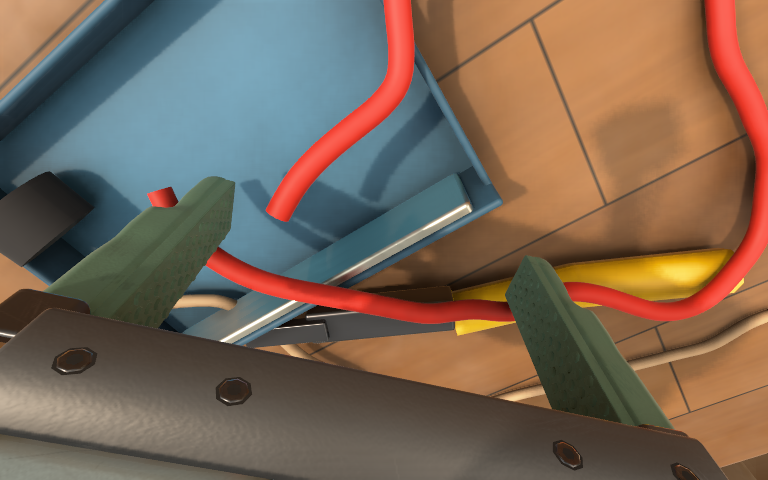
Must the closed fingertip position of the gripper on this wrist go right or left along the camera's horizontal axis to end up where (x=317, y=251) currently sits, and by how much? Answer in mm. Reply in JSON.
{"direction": "left", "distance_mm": 30}

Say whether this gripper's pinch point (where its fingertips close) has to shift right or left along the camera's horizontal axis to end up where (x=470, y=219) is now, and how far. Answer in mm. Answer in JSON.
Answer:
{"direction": "right", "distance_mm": 32}

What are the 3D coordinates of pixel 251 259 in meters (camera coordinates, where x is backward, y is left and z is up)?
(-0.195, 0.063, -0.009)

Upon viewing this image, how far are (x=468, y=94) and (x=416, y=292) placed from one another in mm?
91

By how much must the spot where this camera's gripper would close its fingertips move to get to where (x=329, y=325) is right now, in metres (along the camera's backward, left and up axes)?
(-0.039, 0.024, -0.039)

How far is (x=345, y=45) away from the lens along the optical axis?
0.15 m

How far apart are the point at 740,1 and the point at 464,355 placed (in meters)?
0.20

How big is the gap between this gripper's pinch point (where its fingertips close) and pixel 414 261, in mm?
53

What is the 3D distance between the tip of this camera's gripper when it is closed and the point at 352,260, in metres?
0.02

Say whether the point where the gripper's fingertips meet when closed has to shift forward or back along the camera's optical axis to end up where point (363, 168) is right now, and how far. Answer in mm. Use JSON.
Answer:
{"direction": "forward", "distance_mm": 20}

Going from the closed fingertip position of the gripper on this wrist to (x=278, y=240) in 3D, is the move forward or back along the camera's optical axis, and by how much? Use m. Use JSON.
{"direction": "forward", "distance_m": 0.037}

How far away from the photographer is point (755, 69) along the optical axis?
15.9 cm

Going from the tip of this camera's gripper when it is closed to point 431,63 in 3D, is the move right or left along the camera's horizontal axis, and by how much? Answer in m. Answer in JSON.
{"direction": "right", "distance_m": 0.020}

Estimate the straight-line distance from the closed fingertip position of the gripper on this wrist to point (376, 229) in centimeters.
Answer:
1.8

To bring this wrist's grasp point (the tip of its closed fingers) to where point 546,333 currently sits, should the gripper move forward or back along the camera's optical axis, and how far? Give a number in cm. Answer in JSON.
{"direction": "back", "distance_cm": 2.5}

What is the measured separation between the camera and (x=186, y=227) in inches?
4.31

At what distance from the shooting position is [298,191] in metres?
0.13

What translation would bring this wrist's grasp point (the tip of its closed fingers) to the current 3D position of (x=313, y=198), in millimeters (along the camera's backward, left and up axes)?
(-26, 29, 19)

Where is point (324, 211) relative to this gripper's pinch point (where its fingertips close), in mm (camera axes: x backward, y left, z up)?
(-30, 25, 14)

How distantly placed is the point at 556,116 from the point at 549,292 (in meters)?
0.08
